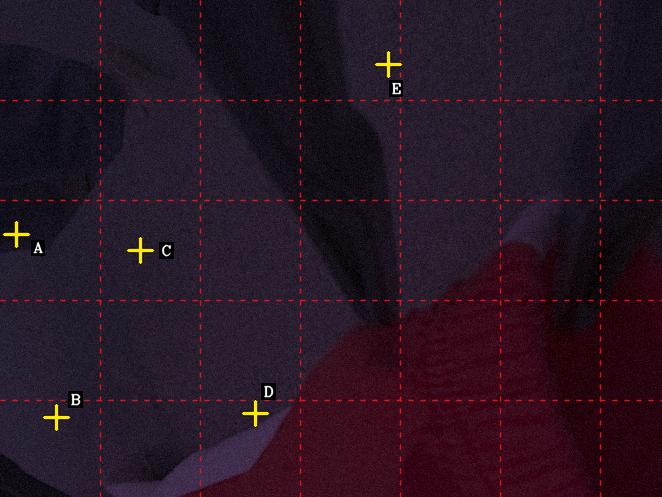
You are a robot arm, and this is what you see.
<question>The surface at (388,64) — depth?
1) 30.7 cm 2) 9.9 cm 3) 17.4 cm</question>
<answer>3)</answer>
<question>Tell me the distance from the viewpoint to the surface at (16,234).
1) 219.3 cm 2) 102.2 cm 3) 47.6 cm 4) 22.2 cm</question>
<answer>2)</answer>
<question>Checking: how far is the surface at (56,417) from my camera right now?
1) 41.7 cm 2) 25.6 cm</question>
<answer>1)</answer>
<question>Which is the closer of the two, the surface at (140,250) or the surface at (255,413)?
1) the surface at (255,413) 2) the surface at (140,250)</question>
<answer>1)</answer>
